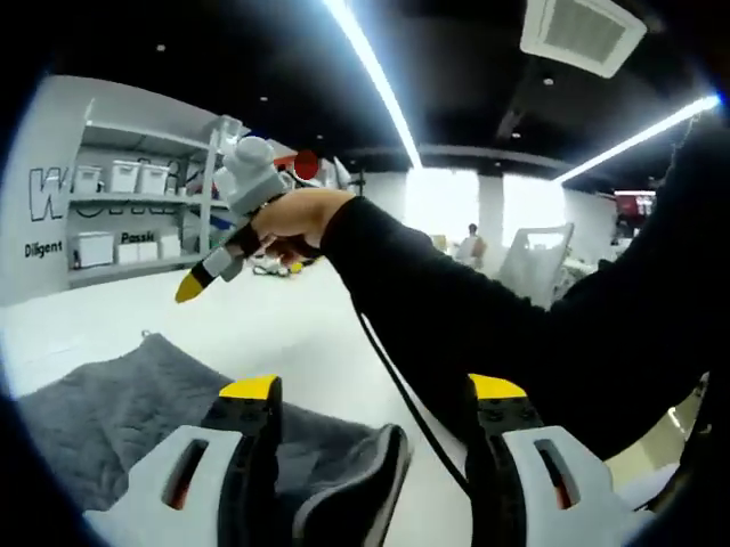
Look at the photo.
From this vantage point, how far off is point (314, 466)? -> About 11.7 centimeters.
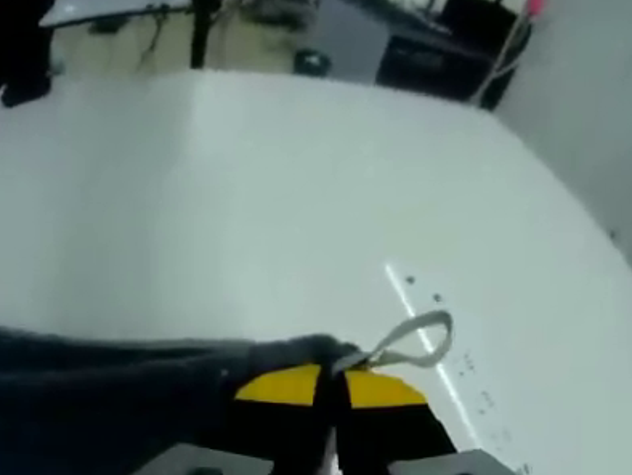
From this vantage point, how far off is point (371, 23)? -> About 182.9 centimeters.
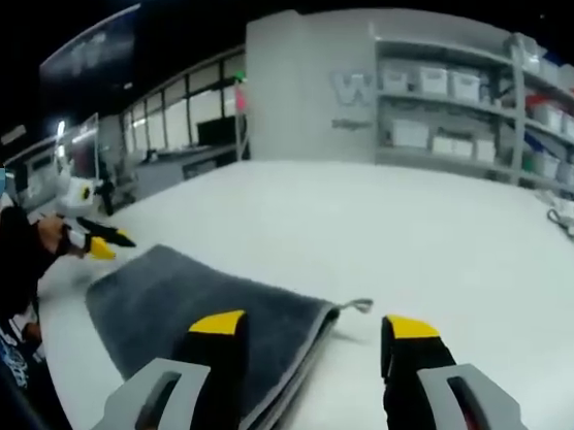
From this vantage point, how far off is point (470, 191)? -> About 54.4 centimeters.
